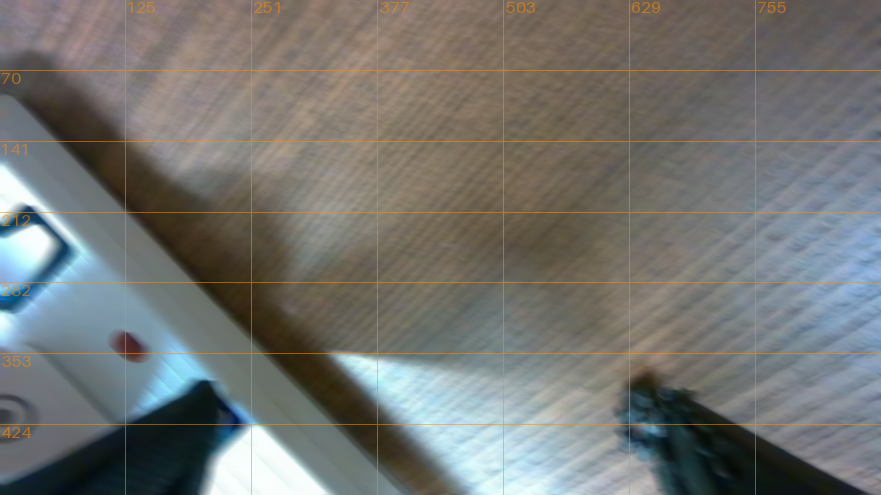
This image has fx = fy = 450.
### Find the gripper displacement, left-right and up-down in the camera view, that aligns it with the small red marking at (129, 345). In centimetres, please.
left: 6.8; up: 1.0

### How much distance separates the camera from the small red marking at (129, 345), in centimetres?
9.9

